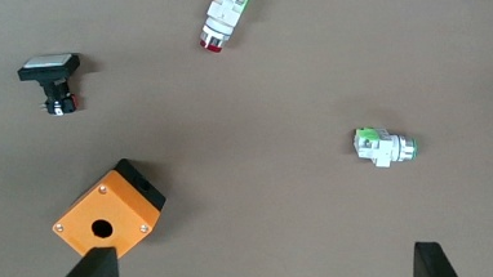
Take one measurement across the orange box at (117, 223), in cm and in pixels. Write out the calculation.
True size ~ 7.4 cm
Edges: (86, 192), (137, 243)
Size in pixels = sqrt((137 - 86)**2 + (243 - 192)**2) = 72 px
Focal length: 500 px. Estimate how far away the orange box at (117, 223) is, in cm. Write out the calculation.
Distance from the camera = focal length * true size / size in pixels = 500 * 7.4 / 72 = 51.4 cm
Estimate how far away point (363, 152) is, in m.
0.525
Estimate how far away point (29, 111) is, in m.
0.538
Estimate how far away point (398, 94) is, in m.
0.547
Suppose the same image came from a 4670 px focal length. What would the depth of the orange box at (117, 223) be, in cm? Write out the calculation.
Distance from the camera = focal length * true size / size in pixels = 4670 * 7.4 / 72 = 480.0 cm
